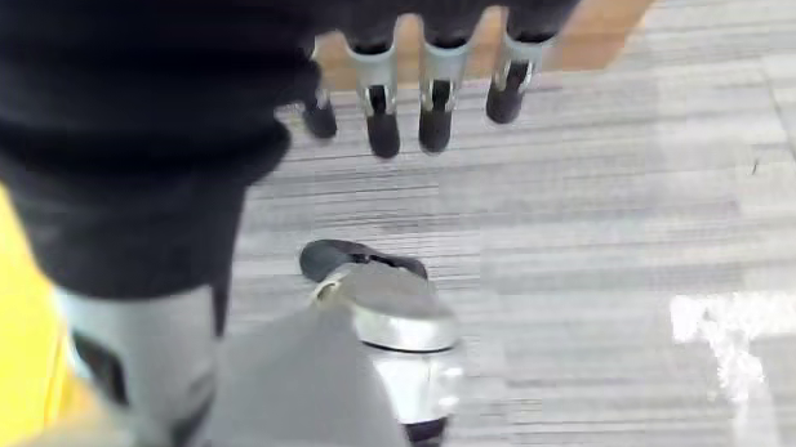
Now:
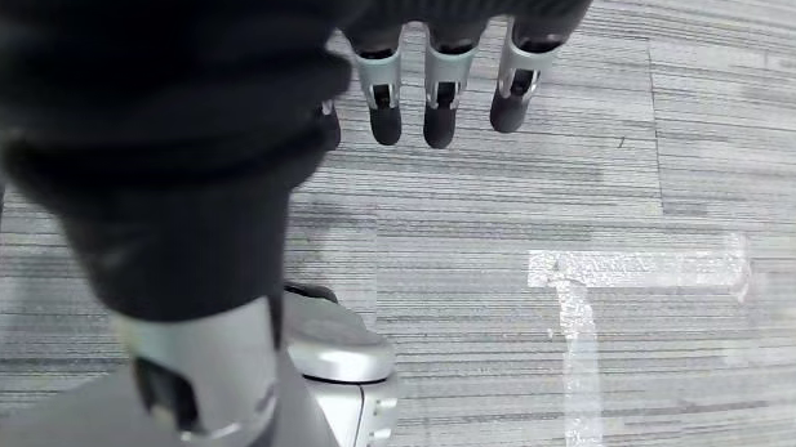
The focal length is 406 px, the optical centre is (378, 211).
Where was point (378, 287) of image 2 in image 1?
[505, 349]
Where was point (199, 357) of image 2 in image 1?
moved
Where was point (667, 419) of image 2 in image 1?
out of view
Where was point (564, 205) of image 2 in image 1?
[701, 245]
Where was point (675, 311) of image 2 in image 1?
out of view
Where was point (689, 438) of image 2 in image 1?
out of view
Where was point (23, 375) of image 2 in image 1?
hidden
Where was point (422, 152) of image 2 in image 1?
[529, 206]
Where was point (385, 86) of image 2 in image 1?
on the gripper
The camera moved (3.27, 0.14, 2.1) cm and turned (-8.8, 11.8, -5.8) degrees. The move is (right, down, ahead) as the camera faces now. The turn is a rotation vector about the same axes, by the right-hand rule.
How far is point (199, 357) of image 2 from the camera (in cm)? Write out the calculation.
In image 1: it moved, so can't triangulate
Estimated depth ~ 7.8 cm
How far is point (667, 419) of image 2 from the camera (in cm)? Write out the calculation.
In image 1: out of view, so can't triangulate
Estimated depth ~ 55.0 cm
